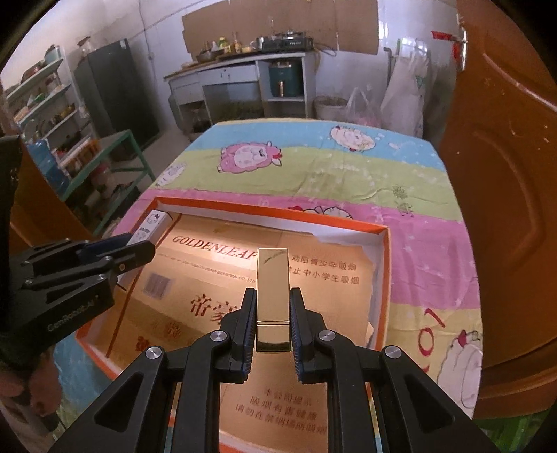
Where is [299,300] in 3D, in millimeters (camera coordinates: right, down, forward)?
(12, 31, 105)

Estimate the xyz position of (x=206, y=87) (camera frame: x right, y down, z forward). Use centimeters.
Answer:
(-55.4, -123.8, 137.7)

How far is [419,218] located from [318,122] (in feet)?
1.013

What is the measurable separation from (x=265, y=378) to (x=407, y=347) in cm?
12.9

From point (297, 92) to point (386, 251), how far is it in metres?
1.558

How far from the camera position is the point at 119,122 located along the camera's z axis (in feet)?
5.429

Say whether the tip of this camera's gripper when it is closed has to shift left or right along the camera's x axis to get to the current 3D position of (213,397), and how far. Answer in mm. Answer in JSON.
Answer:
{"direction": "left", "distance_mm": 18}

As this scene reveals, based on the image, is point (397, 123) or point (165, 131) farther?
point (165, 131)

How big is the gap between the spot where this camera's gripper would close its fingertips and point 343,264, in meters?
0.100

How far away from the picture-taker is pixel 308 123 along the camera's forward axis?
421mm

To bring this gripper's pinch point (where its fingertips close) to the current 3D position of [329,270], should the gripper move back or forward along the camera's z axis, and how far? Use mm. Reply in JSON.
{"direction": "forward", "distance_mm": 73}

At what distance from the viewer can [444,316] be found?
158 mm

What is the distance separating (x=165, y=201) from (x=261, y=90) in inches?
56.96

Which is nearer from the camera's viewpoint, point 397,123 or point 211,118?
point 397,123

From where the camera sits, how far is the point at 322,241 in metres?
0.225

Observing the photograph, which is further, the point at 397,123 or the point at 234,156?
the point at 397,123

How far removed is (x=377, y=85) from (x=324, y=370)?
6.400ft

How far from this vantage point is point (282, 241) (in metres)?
0.233

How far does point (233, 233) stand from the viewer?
250 mm

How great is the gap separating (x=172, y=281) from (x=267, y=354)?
5.18 inches

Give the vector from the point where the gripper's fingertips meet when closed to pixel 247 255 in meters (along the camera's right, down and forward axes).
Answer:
(-0.030, -0.018, 0.098)

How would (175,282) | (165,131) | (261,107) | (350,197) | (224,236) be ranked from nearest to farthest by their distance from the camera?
(175,282), (224,236), (350,197), (261,107), (165,131)

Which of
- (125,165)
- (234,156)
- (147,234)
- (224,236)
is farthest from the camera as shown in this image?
(125,165)

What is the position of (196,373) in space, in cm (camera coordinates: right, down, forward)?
(-2.4, 4.1, 5.4)

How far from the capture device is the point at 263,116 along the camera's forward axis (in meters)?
1.520

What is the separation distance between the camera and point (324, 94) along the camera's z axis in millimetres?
1501

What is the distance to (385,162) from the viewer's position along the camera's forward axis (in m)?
0.311
